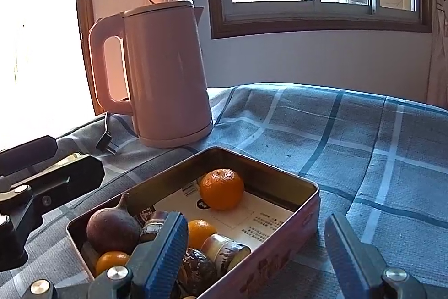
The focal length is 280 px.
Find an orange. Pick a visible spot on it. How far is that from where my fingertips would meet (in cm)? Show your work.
Where the fingertips would meet: pixel (257, 222), depth ≈ 12.9 cm
Orange: pixel (222, 187), depth ≈ 28.8 cm
Ahead = object depth − fingertip depth = 28.8 − 12.9 = 15.9 cm
Right of the fingertips ≈ -3.5 cm
Down from the fingertips ≈ 0.8 cm
Total distance = √(ahead² + right² + down²) = √(15.9² + (-3.5)² + 0.8²) = 16.3 cm
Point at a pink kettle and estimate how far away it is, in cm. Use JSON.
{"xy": [169, 107], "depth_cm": 42.8}
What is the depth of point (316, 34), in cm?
138.5
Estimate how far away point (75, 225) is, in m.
0.218
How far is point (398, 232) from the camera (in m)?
0.246
